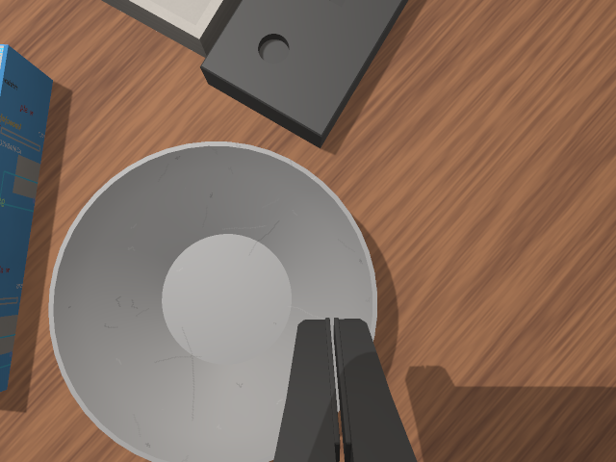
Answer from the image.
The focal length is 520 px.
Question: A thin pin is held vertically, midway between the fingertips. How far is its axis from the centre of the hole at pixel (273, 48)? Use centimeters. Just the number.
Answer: 9

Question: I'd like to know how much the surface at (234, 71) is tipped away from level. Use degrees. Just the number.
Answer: 0

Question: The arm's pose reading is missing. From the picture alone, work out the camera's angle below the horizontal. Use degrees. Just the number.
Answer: 85

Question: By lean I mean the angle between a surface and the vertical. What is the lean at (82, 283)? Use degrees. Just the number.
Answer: 40

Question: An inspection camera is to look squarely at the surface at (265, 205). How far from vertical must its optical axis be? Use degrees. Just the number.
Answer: 46

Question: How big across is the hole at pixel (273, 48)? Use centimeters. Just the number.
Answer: 1

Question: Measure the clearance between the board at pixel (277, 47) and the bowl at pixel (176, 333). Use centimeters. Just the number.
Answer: 2

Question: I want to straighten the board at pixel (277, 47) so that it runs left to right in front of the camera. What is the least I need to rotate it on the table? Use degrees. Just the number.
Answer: 60

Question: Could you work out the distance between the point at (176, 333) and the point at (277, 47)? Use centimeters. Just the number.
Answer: 10

